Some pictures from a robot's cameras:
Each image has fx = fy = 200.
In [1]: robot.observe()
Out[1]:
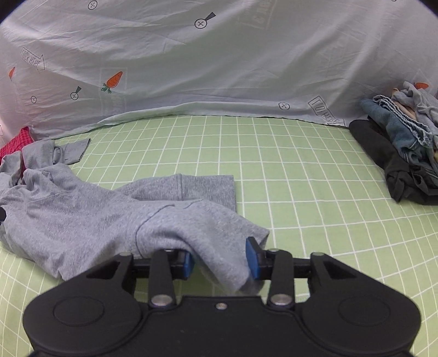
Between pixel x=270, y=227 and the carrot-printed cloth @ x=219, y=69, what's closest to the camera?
Pixel x=270, y=227.
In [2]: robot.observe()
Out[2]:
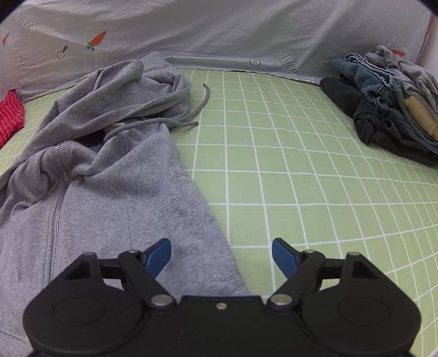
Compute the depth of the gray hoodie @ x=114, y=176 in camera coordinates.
18.8 cm.
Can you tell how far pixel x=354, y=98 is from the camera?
31.4 cm.
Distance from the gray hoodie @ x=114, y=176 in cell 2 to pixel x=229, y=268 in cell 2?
14.4 cm.
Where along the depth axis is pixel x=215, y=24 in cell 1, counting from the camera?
34.3 cm.
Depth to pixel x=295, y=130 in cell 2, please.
30.1 cm.
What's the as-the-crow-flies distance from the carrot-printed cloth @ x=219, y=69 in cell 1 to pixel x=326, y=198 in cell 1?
37.9 cm.
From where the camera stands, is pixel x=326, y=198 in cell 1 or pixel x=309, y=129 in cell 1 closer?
Pixel x=326, y=198 in cell 1.
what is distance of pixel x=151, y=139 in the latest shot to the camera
21.3 cm.
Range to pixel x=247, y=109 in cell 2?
33.3 cm.
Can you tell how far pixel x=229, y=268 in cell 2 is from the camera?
14.4 cm.
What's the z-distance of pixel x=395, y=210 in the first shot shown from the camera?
26.9 cm.
